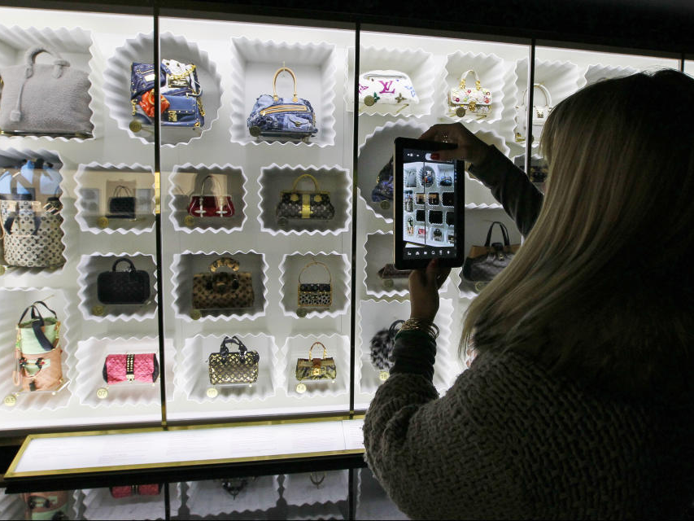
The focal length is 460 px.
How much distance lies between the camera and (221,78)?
2.56 meters

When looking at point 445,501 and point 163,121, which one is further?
point 163,121

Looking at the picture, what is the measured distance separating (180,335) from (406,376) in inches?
76.7

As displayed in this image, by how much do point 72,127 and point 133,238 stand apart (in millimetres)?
638

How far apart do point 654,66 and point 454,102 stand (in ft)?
3.84

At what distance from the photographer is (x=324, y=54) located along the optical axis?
255cm

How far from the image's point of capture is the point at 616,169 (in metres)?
0.74

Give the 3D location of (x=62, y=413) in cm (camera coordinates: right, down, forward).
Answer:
(-158, 85, 257)

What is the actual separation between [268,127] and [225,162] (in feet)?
1.19

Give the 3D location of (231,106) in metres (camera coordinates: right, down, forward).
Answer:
(-0.65, -0.87, 2.59)

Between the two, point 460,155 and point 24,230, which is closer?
point 460,155

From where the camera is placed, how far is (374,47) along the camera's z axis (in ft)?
8.11

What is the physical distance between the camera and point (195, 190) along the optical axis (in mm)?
2546

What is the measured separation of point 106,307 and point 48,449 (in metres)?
0.72

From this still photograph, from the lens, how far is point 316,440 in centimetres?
234

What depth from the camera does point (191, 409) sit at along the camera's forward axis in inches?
99.5

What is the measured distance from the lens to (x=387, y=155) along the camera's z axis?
281 centimetres

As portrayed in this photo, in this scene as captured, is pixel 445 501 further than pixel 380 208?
No

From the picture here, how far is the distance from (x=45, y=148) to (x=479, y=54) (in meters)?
2.39

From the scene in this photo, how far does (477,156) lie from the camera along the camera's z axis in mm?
1487

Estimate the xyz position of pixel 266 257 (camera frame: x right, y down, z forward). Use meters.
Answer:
(-0.47, -0.02, 2.66)

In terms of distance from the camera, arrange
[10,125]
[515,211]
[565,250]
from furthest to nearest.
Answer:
[10,125] > [515,211] > [565,250]

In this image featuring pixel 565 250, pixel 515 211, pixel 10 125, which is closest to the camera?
pixel 565 250
